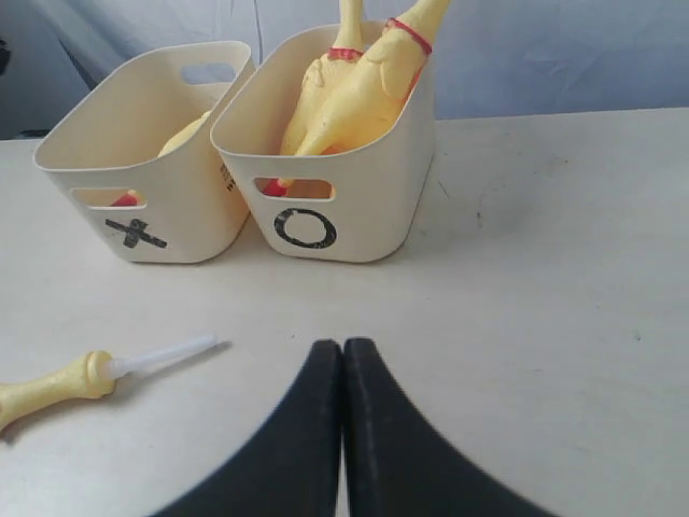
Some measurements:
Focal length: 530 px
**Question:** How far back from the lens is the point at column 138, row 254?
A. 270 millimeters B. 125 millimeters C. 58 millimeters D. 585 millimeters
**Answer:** D

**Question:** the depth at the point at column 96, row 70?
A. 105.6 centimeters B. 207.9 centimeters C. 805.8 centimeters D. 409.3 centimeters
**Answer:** A

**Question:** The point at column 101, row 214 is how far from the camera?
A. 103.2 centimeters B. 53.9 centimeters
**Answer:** B

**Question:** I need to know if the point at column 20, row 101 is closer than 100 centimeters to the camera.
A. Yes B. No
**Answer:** B

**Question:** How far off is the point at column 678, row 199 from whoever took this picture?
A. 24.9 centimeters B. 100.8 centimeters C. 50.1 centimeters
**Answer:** C

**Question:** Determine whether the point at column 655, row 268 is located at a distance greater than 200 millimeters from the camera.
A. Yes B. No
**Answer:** A

